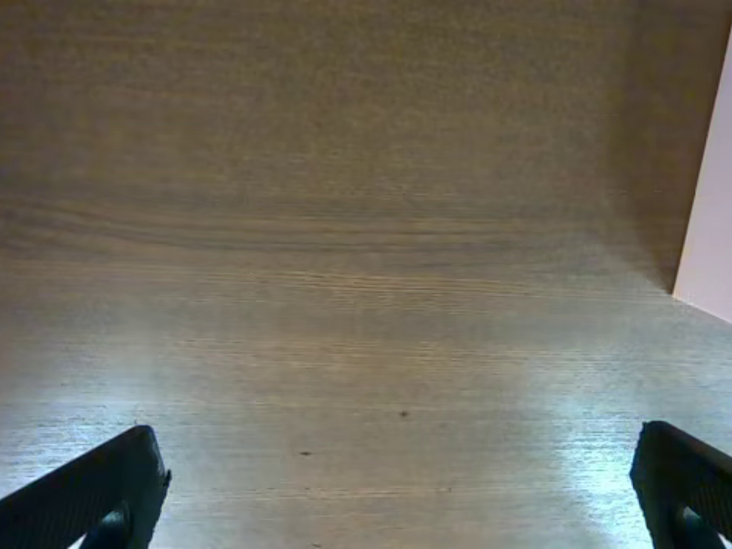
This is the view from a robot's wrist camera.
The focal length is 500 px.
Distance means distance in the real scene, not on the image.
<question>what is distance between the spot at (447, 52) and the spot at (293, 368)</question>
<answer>8.8 inches.</answer>
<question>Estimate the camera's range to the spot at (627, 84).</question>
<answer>11.6 inches.</answer>
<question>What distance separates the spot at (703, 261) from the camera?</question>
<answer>11.6 inches.</answer>
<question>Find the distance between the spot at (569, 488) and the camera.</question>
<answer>14.1 inches.</answer>
